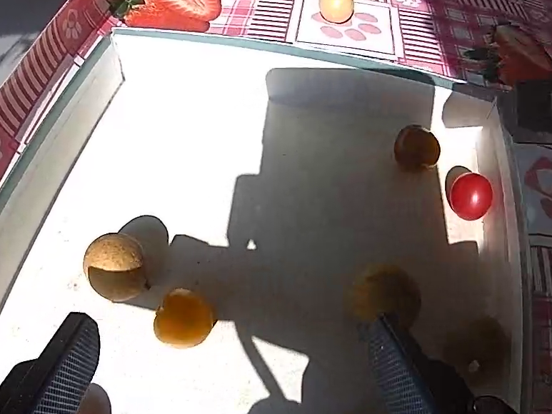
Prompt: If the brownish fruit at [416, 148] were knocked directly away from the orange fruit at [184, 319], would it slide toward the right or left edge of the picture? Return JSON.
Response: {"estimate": "right"}

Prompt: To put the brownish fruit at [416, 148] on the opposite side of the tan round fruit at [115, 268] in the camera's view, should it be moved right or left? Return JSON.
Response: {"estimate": "left"}

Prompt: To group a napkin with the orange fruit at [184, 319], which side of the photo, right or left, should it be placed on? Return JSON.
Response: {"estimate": "left"}

